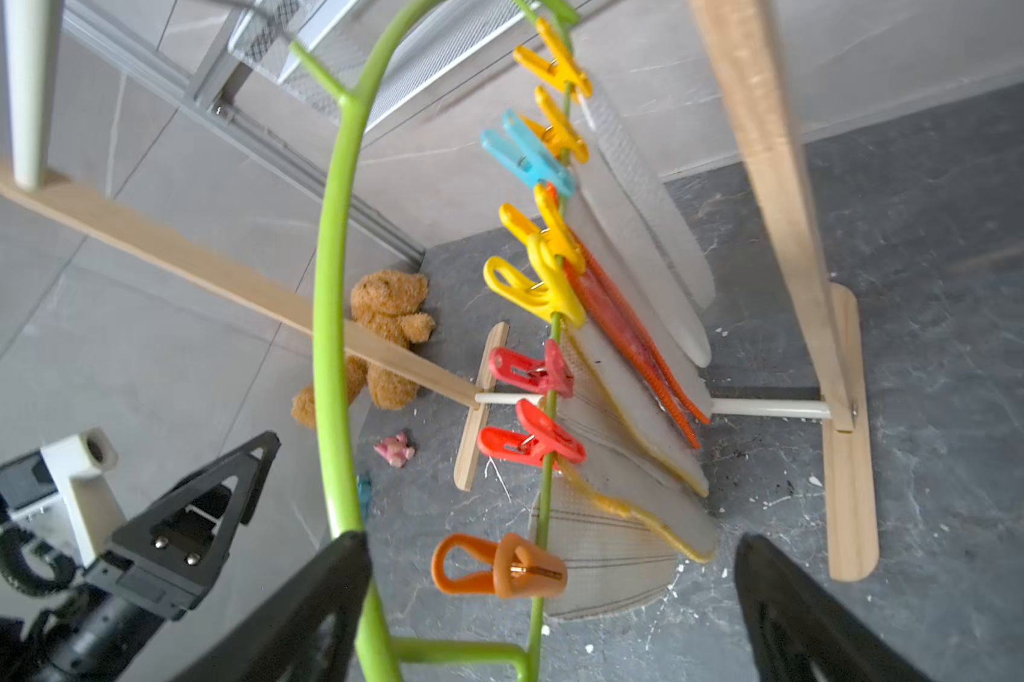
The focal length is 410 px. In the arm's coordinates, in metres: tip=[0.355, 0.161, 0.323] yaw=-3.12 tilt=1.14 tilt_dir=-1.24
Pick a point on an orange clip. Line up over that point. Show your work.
Orange clip: pixel (528, 572)
Where the gripper would land: (784, 593)
Gap right in the picture ~ -0.041 m
Gap up in the picture ~ 0.000 m
Picture right, in the arm's axes = (cos(yaw), sin(yaw)) = (cos(-3.12), sin(-3.12)) = (-1.000, -0.022)
Picture up, in the arm's axes = (-sin(yaw), cos(yaw)) = (0.022, -1.000)
Move = gap right * picture right + gap up * picture up = -0.041 * (-1.000, -0.022) + 0.000 * (0.022, -1.000) = (0.041, 0.001) m
Target = tip + move = (0.355, 0.161) + (0.041, 0.001) = (0.396, 0.162) m
Length of the move = sqrt(0.041**2 + 0.001**2) = 0.041 m
Lined up to begin with (within 0.02 m)? 0.041 >= 0.02, so no
